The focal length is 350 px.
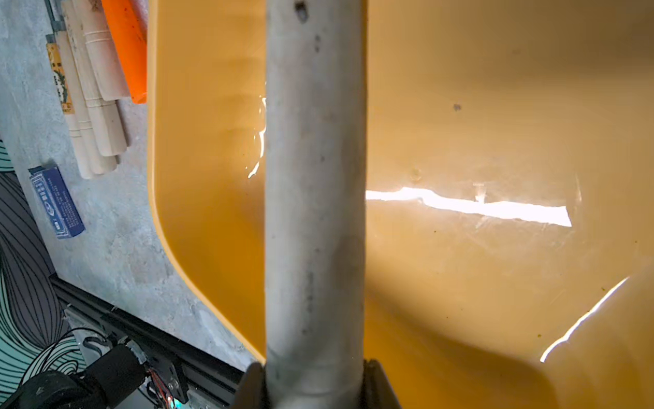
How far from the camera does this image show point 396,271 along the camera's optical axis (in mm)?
207

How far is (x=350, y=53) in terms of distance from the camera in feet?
0.206

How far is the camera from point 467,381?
19.8 cm

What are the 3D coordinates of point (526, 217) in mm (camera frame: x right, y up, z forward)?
(87, -5, 159)

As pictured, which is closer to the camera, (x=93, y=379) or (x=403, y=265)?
(x=403, y=265)

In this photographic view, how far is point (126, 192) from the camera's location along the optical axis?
373 millimetres

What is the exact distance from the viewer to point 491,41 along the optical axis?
0.458 ft

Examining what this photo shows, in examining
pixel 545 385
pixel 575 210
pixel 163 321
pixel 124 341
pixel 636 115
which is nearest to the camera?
pixel 636 115

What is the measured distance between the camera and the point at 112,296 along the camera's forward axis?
20.07 inches

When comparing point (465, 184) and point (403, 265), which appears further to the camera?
point (403, 265)

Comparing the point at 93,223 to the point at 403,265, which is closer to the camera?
the point at 403,265

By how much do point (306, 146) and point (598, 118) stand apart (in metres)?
0.127

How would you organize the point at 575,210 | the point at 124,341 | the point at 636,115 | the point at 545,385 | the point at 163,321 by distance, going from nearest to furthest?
the point at 636,115, the point at 575,210, the point at 545,385, the point at 163,321, the point at 124,341

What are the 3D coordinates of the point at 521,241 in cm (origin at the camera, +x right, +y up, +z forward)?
(8.7, -1.5, 16.4)

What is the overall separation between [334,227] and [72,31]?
339mm

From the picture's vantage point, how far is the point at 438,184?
172mm

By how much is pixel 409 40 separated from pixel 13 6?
466mm

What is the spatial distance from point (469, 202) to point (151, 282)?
387 mm

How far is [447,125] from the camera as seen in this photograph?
0.159 m

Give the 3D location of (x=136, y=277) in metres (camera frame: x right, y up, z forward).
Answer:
(-0.243, -0.085, 0.438)

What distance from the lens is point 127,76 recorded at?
0.859ft

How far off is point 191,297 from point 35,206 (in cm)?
39.8

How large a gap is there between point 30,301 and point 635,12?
2.880 feet
